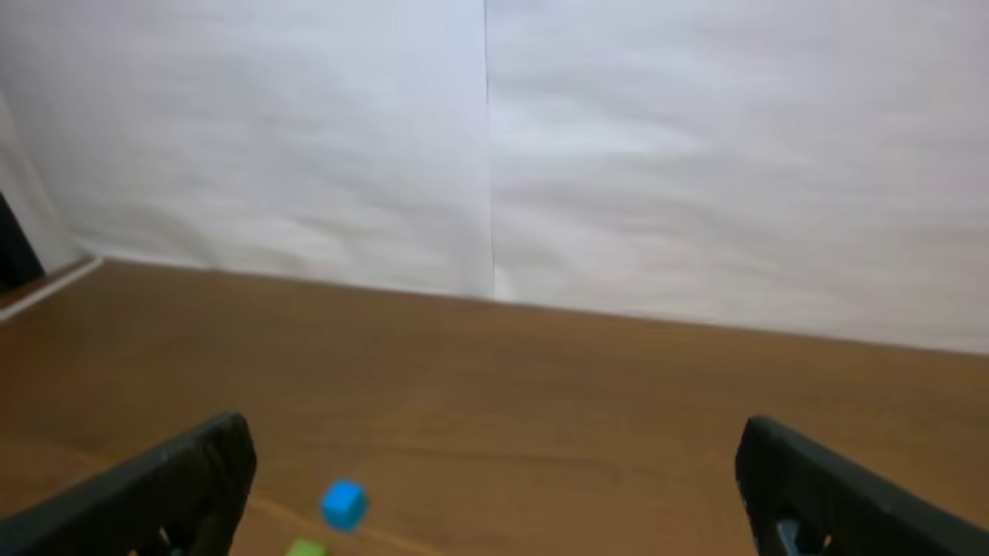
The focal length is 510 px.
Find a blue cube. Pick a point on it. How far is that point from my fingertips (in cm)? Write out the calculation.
Where the fingertips would meet: pixel (493, 438), depth ≈ 9.9 cm
Blue cube: pixel (345, 502), depth ≈ 42.2 cm
Forward = object depth - fingertip depth = 42.2 - 9.9 = 32.3 cm
Right of the fingertips ≈ -12.3 cm
Down from the fingertips ≈ 15.3 cm
Total distance = √(forward² + right² + down²) = √(32.3² + (-12.3)² + 15.3²) = 37.8 cm
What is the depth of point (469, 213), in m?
0.692
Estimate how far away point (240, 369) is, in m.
0.623
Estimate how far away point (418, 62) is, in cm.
60.5
